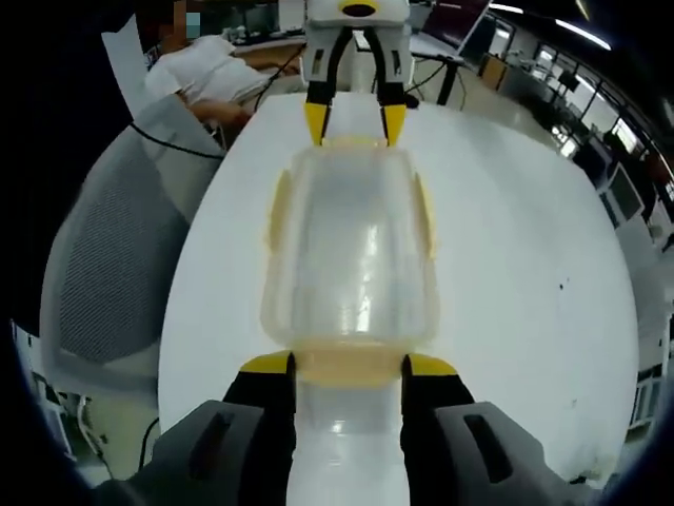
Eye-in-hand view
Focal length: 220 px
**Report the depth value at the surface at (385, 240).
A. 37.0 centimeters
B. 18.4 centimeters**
B

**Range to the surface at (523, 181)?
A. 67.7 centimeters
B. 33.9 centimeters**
B

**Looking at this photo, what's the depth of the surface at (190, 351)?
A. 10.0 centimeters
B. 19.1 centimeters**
B

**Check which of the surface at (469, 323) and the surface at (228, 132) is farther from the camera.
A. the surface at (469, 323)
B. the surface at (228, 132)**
B

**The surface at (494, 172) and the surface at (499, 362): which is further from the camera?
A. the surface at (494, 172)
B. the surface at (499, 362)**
A

